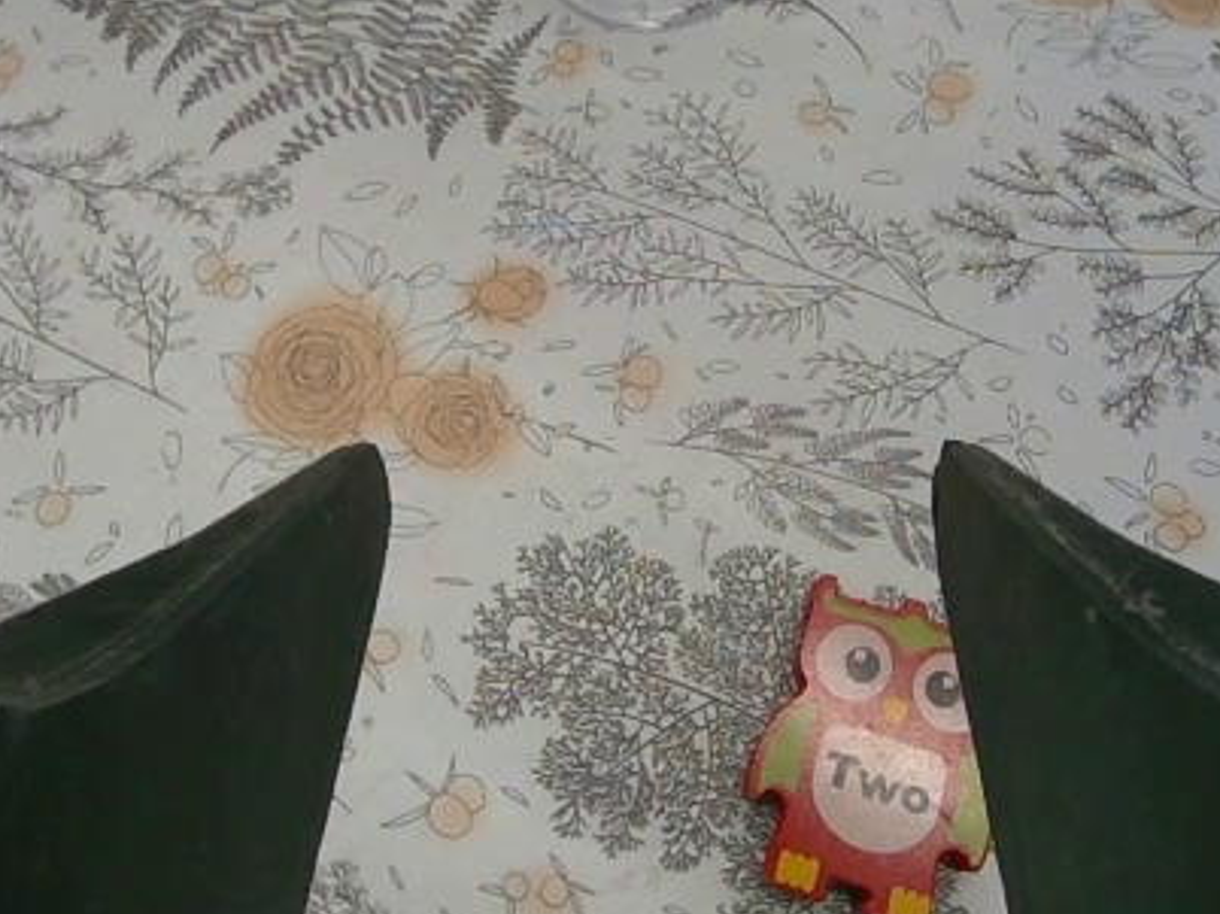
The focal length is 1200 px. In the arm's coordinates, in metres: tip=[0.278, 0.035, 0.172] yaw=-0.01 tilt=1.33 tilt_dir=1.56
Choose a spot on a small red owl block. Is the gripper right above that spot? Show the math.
Small red owl block: at (866, 760)
Where the gripper would land: (673, 683)
Offset right in the picture ≈ 0.043 m
Offset up in the picture ≈ -0.021 m
Picture right, in the arm's axes = (cos(yaw), sin(yaw)) = (cos(-0.01), sin(-0.01)) = (1.000, -0.010)
Picture up, in the arm's axes = (-sin(yaw), cos(yaw)) = (0.010, 1.000)
Move = offset right · picture right + offset up · picture up = 0.043 · (1.000, -0.010) + (-0.021) · (0.010, 1.000) = (0.043, -0.021) m
Goal = tip + move = (0.278, 0.035) + (0.043, -0.021) = (0.321, 0.014) m
Length of the move = √(0.043² + (-0.021)²) = 0.048 m
Lined up (within 0.02 m)? 0.048 ≥ 0.02, so no
